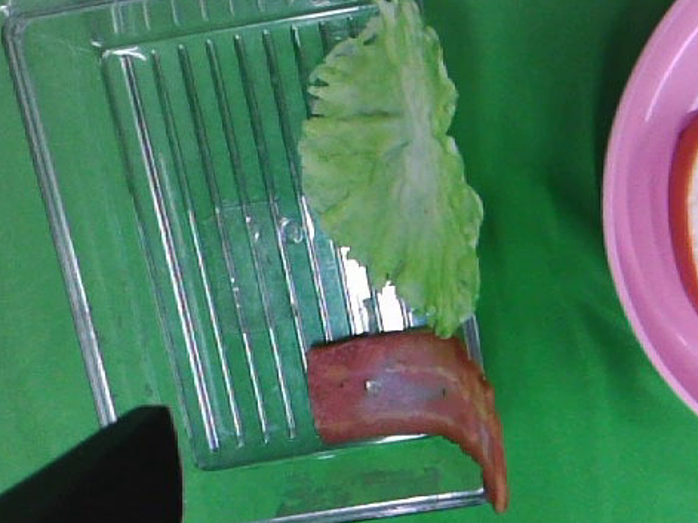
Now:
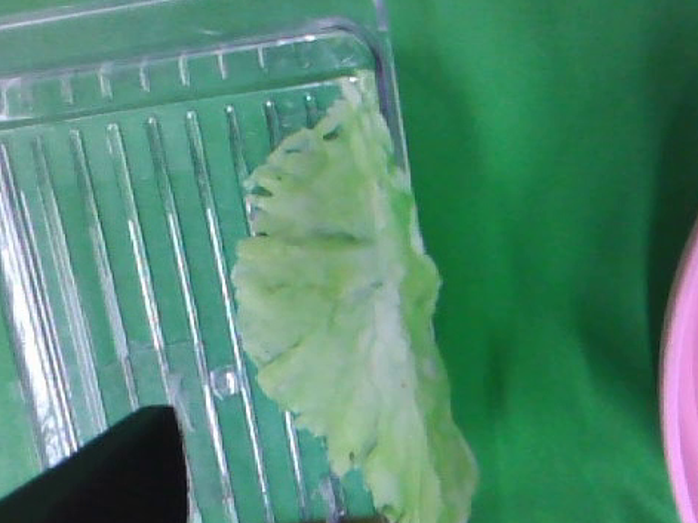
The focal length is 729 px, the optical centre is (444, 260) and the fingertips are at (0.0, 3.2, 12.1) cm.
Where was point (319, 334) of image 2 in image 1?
[362, 187]
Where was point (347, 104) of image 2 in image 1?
[381, 17]
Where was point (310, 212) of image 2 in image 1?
[355, 97]
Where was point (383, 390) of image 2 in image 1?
[410, 221]
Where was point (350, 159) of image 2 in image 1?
[384, 55]
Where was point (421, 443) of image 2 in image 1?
[440, 249]
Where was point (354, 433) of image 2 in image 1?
[389, 259]
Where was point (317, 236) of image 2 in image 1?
[360, 114]
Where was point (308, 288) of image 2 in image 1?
[354, 154]
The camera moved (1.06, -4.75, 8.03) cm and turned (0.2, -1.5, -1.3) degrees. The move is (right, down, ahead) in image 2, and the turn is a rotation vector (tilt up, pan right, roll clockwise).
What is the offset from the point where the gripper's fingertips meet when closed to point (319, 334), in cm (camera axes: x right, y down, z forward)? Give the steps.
Same point in image 1: (362, 187)
Lens distortion: small
Corrected for the turn = (362, 187) rotated by (-0.2, 1.5, 1.3) degrees = (383, 188)
Disparity in y = 188 - 334 = -146 px
Pixels from centre = 188 - 260 = -72 px
Depth = (focal length * move down - pixels from centre * move ahead) / disparity = (729 * (-4.75) - (-72) * 8.03) / (-146) = (-3462.75 - (-578.16)) / (-146) = -2884.59 / (-146) = 19.8 cm
Right of the camera = (x - centre x) * depth / focal length = (319 - 444) * 19.8 / 729 = -3.4 cm
Down from the camera = (y - centre y) * depth / focal length = (334 - 260) * 19.8 / 729 = 2.0 cm
Offset = (right, down, depth) - fingertips = (-3.4, 2.0, 19.8) - (0.0, 3.2, 12.1) = (-3.4, -1.2, 7.7) cm
Would the fingertips close on that exact spot? no
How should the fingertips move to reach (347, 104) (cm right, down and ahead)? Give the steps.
Same point in image 1: (381, 17)
Lens distortion: small
Corrected for the turn = (381, 17) rotated by (-0.2, 1.5, 1.3) degrees = (406, 19)
Disparity in y = 19 - 104 = -85 px
Pixels from centre = 19 - 260 = -241 px
Depth = (focal length * move down - pixels from centre * move ahead) / disparity = (729 * (-4.75) - (-241) * 8.03) / (-85) = (-3462.75 - (-1935.23)) / (-85) = -1527.52 / (-85) = 18.0 cm
Right of the camera = (x - centre x) * depth / focal length = (347 - 444) * 18.0 / 729 = -2.4 cm
Down from the camera = (y - centre y) * depth / focal length = (104 - 260) * 18.0 / 729 = -3.9 cm
Offset = (right, down, depth) - fingertips = (-2.4, -3.9, 18.0) - (0.0, 3.2, 12.1) = (-2.4, -7.1, 5.9) cm
Would the fingertips close on that exact spot? no
